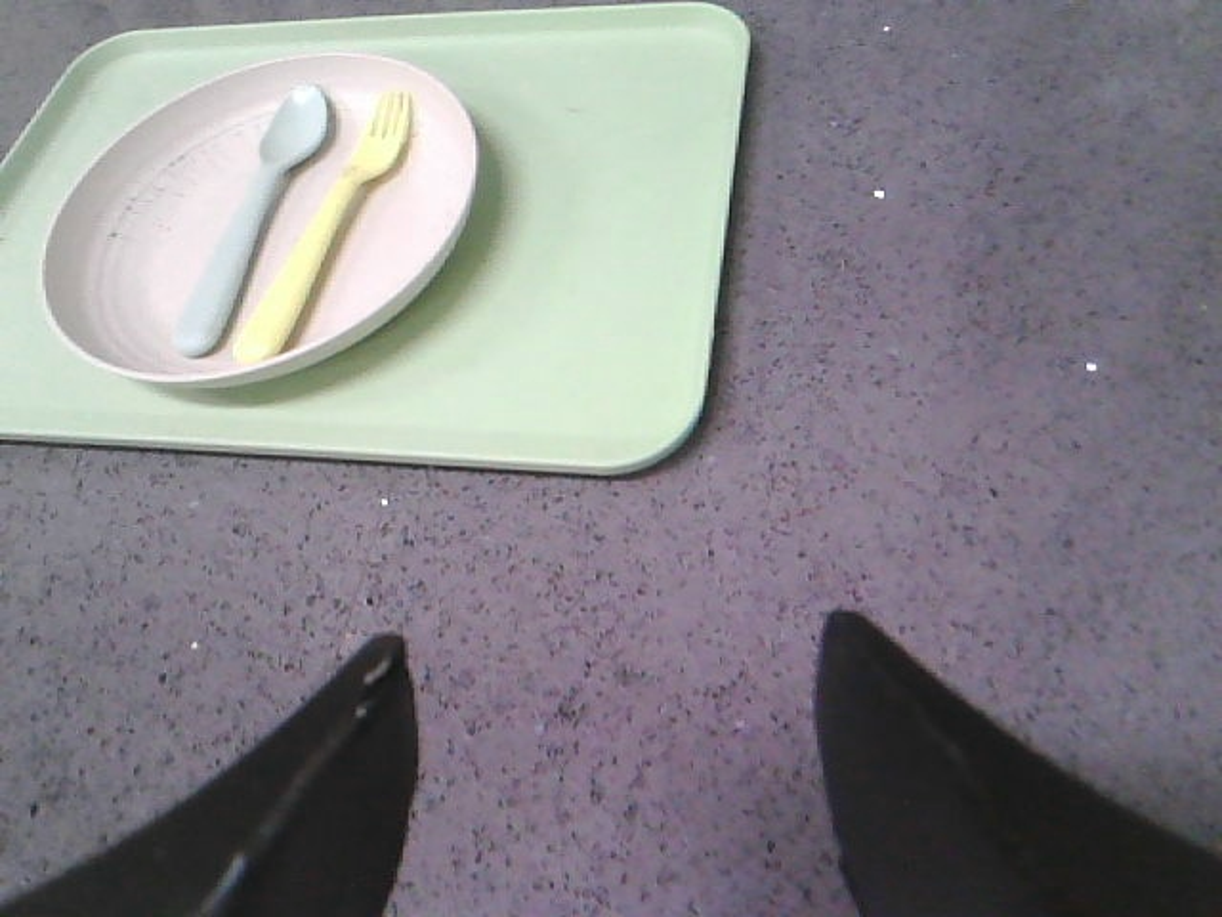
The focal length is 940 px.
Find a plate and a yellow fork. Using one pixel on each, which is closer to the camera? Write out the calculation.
Plate: at (138, 228), depth ≈ 46.2 cm
Yellow fork: at (264, 333), depth ≈ 39.7 cm
Depths: 39.7 < 46.2
Closer: yellow fork
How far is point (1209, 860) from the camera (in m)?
0.06
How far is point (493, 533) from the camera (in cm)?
33.7
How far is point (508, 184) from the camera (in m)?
0.43
